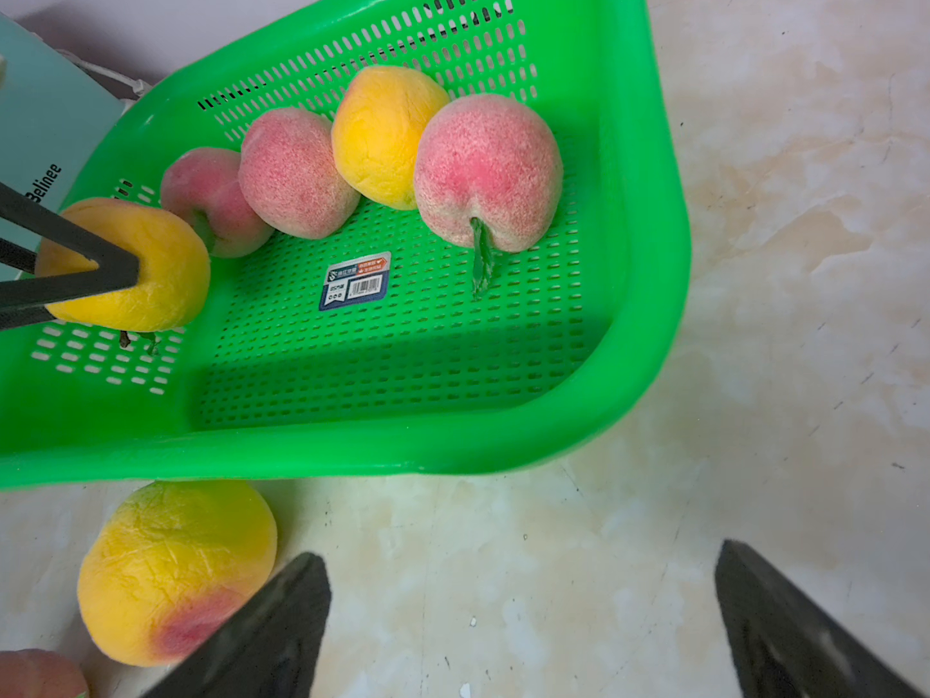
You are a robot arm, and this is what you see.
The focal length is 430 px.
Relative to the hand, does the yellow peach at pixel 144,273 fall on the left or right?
left
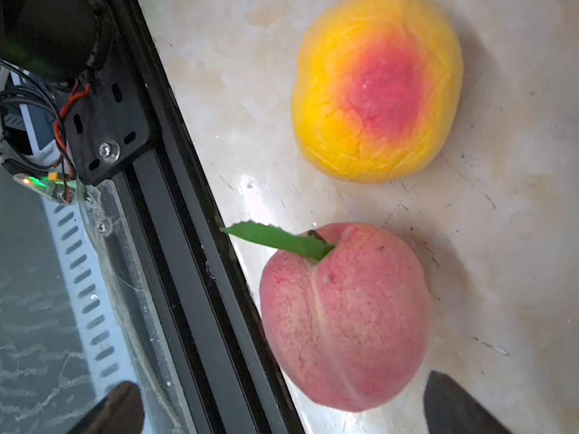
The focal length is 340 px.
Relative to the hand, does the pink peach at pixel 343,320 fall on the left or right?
right
